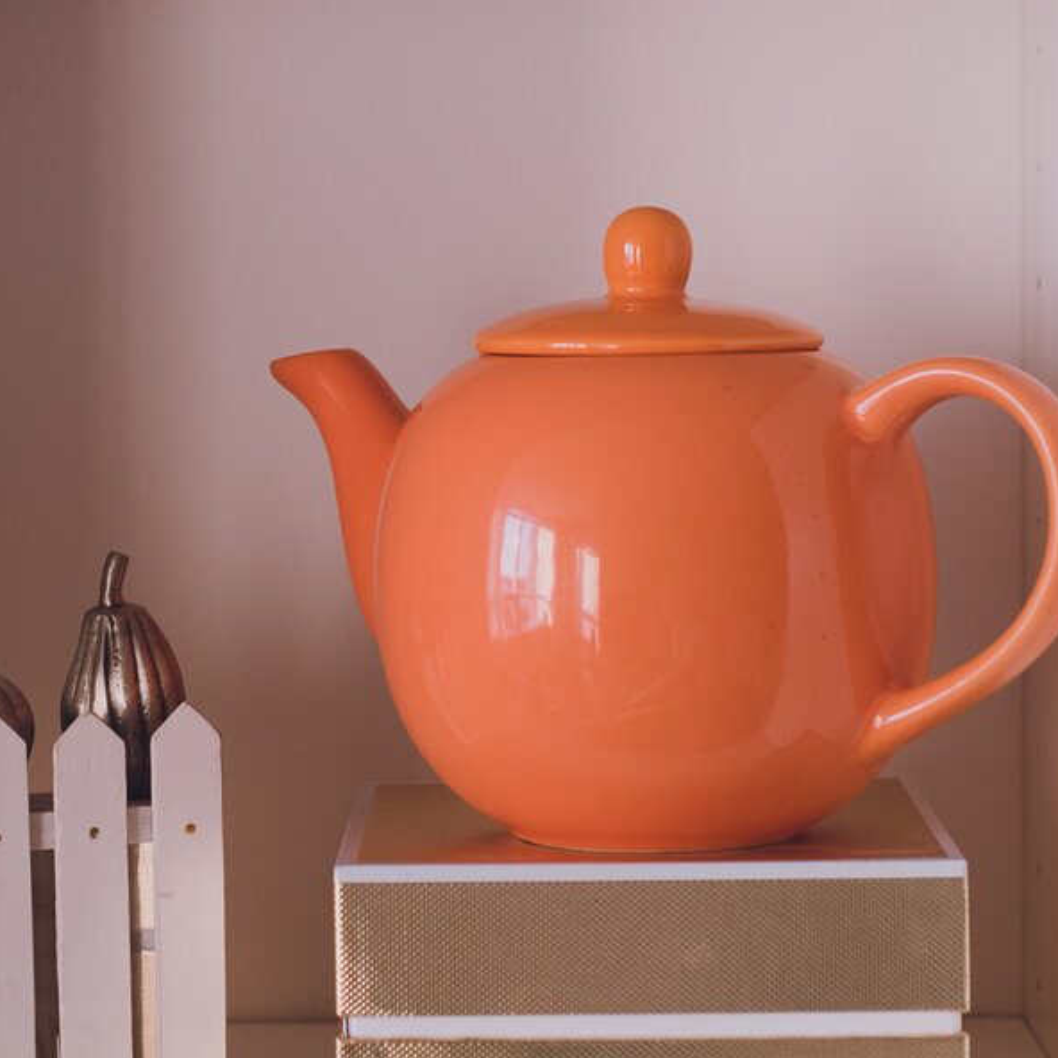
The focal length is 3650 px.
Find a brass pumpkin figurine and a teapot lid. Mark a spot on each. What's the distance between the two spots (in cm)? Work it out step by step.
Brass pumpkin figurine: pixel (124, 674), depth ≈ 90.1 cm
Teapot lid: pixel (642, 306), depth ≈ 88.8 cm
Offset in the image plane ≈ 15.6 cm
Depth offset = 90.1 - 88.8 = 1.3 cm
Straight-line distance = √(offset in the image plane² + depth offset²) = √(15.6² + 1.3²) = 15.7 cm
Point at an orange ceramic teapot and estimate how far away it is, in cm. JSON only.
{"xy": [667, 554], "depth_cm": 84.1}
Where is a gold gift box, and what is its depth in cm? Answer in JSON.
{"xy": [651, 1005], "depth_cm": 85.1}
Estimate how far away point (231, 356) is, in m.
1.015
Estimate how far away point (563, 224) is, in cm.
101.3
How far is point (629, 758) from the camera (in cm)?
84.9
